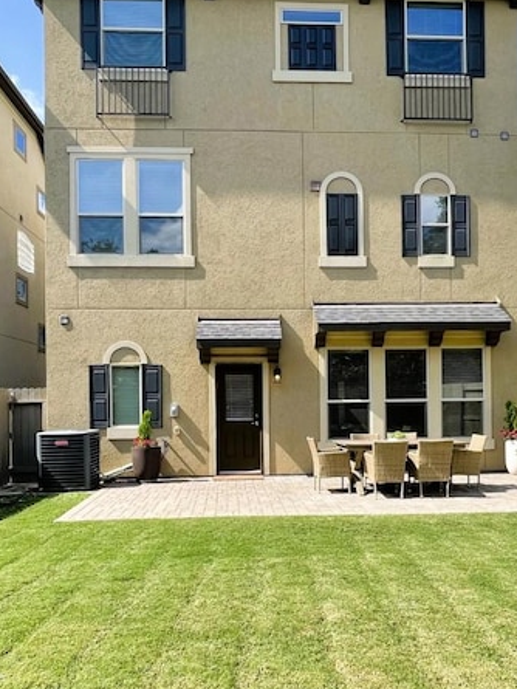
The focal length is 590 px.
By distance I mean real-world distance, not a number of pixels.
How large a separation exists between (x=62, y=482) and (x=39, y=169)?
12482mm

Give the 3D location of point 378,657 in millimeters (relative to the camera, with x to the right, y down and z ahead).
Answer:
(780, 2038, 3629)

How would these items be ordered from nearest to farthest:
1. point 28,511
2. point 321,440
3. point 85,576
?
point 85,576
point 28,511
point 321,440

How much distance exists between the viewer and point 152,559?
606 centimetres

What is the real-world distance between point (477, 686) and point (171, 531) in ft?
15.9

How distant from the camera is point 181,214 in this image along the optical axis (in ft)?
43.0

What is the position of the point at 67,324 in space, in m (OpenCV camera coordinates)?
(-4.03, -0.35, 12.70)

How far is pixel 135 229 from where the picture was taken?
13028mm

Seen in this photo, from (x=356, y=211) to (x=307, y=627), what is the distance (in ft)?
34.3

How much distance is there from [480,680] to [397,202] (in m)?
11.3

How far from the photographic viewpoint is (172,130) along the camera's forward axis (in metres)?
13.3

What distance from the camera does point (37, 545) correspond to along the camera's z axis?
6.69 metres

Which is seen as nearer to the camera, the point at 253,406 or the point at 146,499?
the point at 146,499

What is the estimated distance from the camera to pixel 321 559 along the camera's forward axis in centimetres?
599

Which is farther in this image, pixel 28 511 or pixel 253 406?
pixel 253 406

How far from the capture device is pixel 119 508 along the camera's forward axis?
9090mm

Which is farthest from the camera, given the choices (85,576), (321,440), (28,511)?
(321,440)

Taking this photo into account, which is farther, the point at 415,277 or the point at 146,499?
the point at 415,277

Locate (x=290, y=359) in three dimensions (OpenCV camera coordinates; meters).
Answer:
(0.69, 0.40, 12.72)

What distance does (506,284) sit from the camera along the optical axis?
1315cm

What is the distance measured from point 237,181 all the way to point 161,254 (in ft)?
7.43

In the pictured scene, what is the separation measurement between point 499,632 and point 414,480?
612 centimetres

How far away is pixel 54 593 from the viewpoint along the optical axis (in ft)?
16.2
